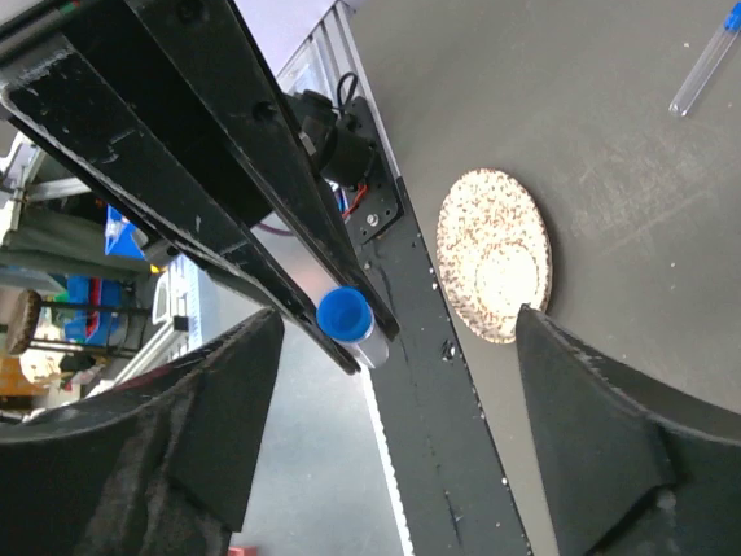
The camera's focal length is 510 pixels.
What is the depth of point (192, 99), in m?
0.157
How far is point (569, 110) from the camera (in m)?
0.440
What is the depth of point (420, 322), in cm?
50.3
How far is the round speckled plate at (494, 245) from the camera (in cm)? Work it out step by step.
True span: about 15.7 cm
Edges: (494, 170), (494, 341)
Span in the image = 341 - 170 = 171 px
Depth = focal length * true span / span in the image = 510 * 15.7 / 171 = 46.8 cm
